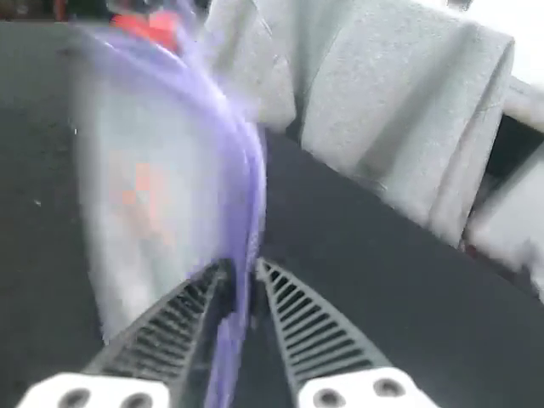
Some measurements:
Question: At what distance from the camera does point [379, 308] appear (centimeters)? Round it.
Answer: Its depth is about 37 cm.

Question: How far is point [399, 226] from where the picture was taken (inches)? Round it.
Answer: The camera is 18 in from point [399, 226].

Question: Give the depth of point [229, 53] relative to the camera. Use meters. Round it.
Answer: Estimated at 0.61 m.

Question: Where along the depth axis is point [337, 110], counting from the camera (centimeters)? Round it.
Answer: It's 57 cm away.

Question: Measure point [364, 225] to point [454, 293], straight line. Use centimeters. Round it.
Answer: Straight line: 12 cm.

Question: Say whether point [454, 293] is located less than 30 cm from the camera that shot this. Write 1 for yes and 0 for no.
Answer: 0

